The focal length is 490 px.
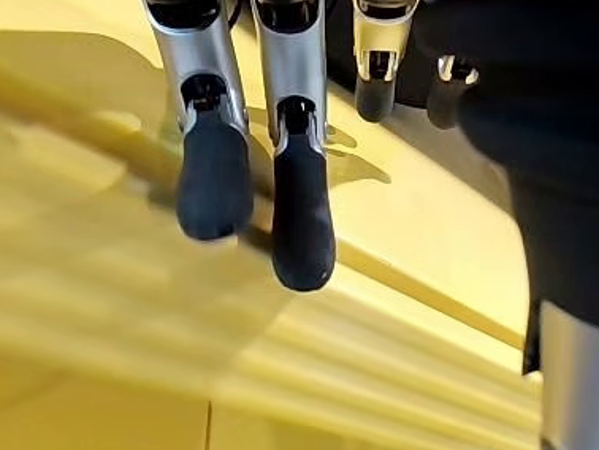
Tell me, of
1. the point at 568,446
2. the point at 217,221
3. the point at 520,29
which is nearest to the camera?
the point at 520,29

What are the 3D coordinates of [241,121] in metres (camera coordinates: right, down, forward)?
(-0.014, -0.026, 0.125)

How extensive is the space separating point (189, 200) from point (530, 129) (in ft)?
0.234

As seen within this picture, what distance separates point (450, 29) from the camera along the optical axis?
6.0cm

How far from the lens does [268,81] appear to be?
141mm

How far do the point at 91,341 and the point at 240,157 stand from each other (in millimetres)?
61

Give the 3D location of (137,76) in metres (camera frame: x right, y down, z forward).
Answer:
(-0.042, -0.039, 0.133)

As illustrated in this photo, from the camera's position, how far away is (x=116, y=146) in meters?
0.110

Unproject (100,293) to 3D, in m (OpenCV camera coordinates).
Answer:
(-0.047, 0.016, 0.121)

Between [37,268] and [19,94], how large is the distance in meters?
0.038

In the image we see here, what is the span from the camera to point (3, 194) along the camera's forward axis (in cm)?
10.5

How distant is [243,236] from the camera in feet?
0.390

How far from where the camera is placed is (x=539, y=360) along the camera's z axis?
0.075 m

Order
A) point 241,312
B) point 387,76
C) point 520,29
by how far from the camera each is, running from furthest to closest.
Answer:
point 387,76 → point 241,312 → point 520,29

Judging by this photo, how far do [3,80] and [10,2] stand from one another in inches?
1.32

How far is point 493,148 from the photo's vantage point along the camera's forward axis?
0.060 m

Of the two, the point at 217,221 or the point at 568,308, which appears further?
the point at 217,221

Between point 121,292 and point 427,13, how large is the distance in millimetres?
93

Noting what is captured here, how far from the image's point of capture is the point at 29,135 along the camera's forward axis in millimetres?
99

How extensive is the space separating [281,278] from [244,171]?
0.026 meters

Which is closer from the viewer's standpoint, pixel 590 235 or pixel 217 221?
pixel 590 235

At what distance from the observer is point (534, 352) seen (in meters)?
0.076
